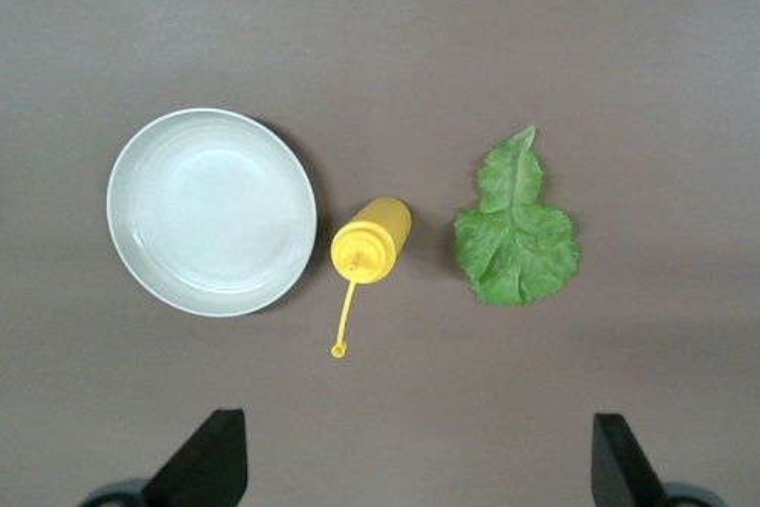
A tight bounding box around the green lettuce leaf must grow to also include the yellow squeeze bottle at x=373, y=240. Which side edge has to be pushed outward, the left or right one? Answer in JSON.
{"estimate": "left"}
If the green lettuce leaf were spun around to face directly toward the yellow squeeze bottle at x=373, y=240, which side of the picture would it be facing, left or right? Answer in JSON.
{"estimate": "left"}
